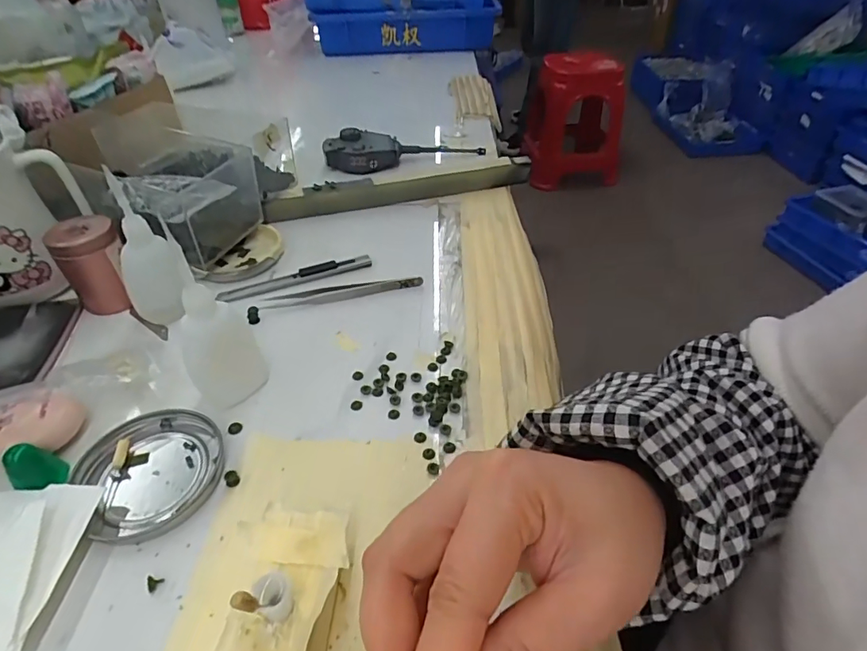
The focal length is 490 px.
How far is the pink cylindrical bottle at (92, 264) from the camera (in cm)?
37.1
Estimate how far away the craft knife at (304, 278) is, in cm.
40.8
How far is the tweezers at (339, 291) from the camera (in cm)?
39.1
